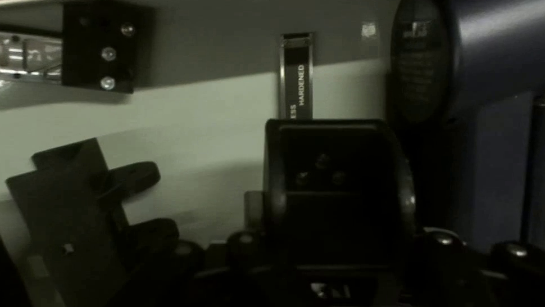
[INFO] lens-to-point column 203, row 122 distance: 20.9 cm
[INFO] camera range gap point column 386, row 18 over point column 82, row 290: 2.9 cm
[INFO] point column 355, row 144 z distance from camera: 15.1 cm
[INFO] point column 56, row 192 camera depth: 16.7 cm
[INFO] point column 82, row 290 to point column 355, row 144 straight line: 13.8 cm
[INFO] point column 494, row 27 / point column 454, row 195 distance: 7.5 cm
